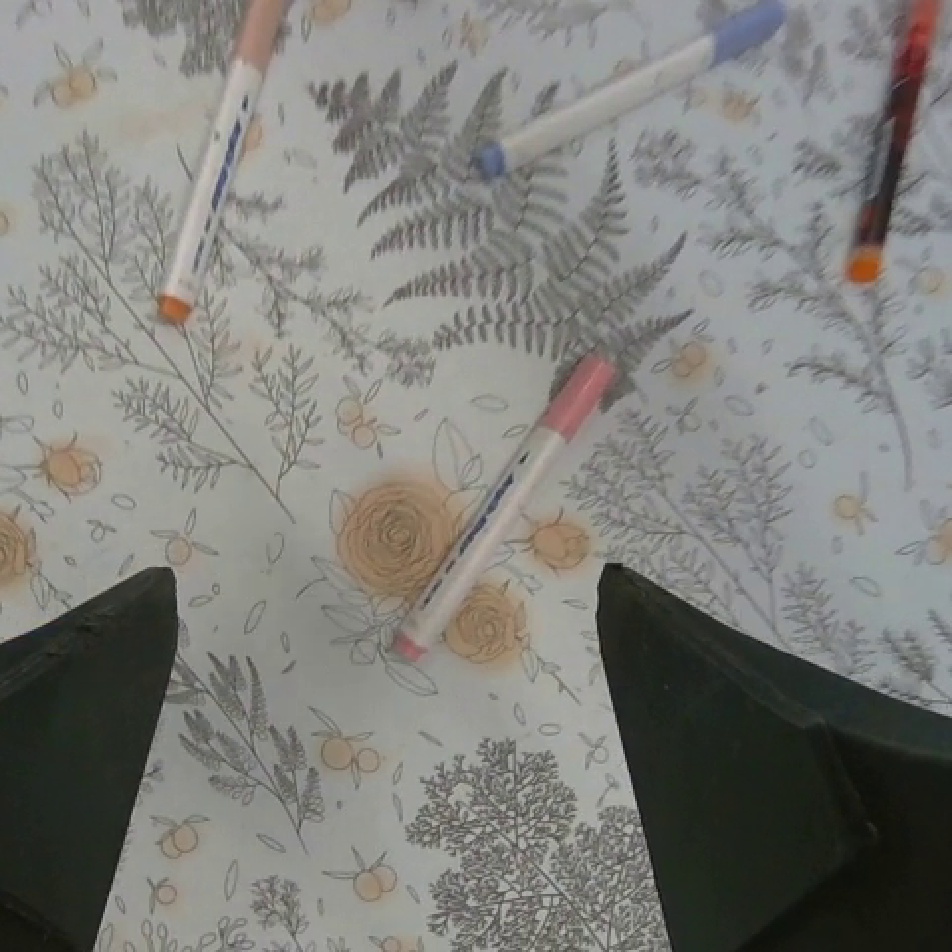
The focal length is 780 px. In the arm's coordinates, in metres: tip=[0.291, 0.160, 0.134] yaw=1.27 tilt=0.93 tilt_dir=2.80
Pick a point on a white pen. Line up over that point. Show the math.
White pen: pixel (580, 395)
Spot straight below the gripper: (373, 558)
Error right in the picture ≈ 0.070 m
Error up in the picture ≈ 0.056 m
Picture right, in the arm's axes = (cos(yaw), sin(yaw)) = (cos(1.27), sin(1.27)) = (0.296, 0.955)
Picture up, in the arm's axes = (-sin(yaw), cos(yaw)) = (-0.955, 0.296)
Move = error right × picture right + error up × picture up = 0.070 × (0.296, 0.955) + 0.056 × (-0.955, 0.296) = (-0.033, 0.083) m
Goal = tip + move = (0.291, 0.160) + (-0.033, 0.083) = (0.258, 0.243) m
Distance to move = √((-0.033)² + 0.083²) = 0.089 m
Already lined up (within 0.02 m)? 0.089 ≥ 0.02, so no
